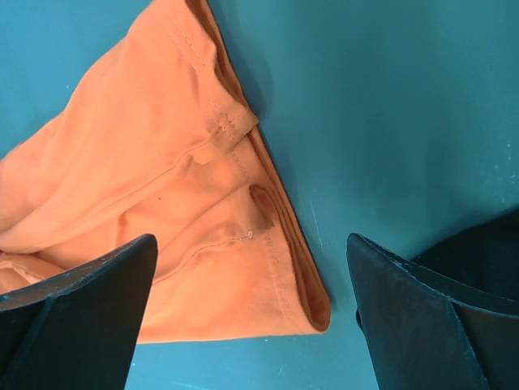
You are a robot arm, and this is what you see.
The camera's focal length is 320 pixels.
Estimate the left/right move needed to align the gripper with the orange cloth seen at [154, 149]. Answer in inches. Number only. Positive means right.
-2.5
